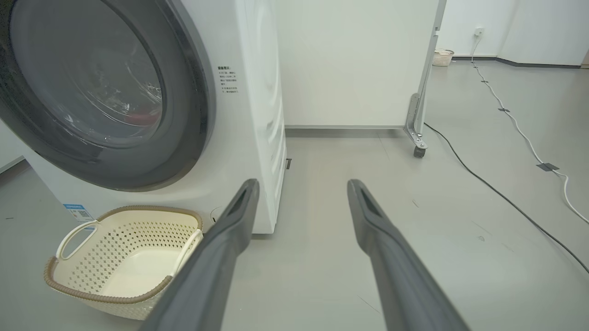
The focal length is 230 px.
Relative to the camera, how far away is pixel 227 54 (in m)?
0.37

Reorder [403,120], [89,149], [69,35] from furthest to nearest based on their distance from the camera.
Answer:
[403,120], [89,149], [69,35]

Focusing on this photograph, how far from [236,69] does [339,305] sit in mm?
521

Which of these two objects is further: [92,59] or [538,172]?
[538,172]

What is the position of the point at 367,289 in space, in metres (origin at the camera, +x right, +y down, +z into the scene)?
(0.171, 0.249, 0.521)

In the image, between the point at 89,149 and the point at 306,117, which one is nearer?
the point at 89,149

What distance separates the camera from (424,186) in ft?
2.65

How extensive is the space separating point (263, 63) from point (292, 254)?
48.6cm

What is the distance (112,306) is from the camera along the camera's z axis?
426mm

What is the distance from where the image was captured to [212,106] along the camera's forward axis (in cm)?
40.5

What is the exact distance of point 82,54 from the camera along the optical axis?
418 millimetres

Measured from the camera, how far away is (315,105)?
101.9 centimetres

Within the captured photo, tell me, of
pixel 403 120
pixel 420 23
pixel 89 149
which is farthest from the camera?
pixel 403 120

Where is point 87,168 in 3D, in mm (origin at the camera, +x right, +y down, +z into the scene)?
(-449, -33, 476)

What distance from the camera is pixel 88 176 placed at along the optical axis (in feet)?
1.59

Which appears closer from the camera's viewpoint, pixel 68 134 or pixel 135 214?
pixel 68 134

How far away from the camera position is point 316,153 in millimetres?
1047

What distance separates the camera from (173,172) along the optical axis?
18.09 inches

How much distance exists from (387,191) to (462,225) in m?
0.24

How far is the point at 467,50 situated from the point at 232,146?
123.66 inches

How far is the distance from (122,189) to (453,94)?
80.56 inches

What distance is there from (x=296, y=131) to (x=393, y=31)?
60.4cm

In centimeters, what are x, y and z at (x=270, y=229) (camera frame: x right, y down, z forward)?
(-6.5, 12.9, 62.8)
